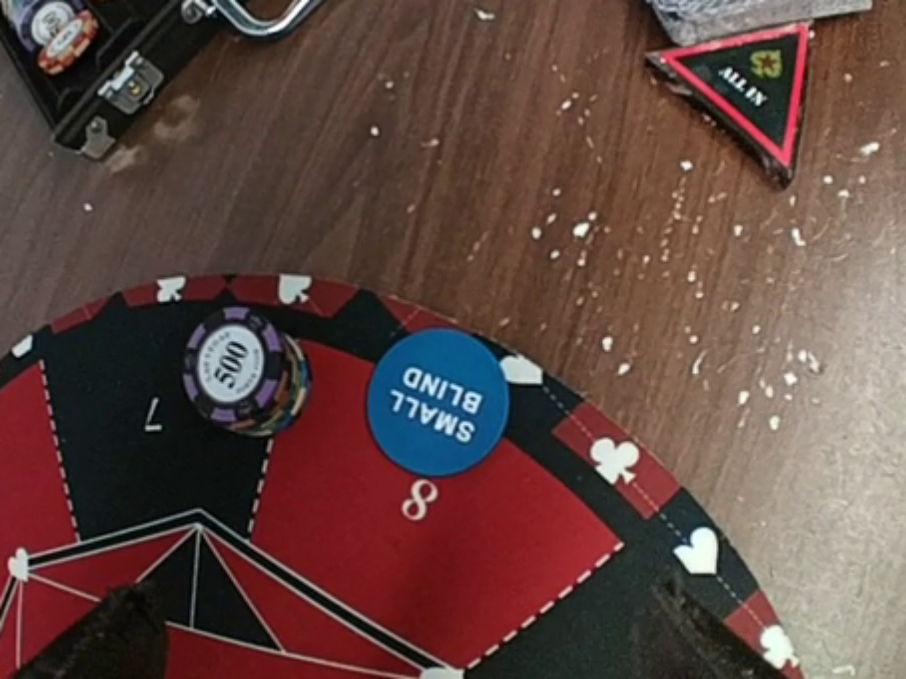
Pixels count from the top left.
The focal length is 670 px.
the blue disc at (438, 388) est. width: 4.7 cm
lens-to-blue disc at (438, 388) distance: 21.9 cm
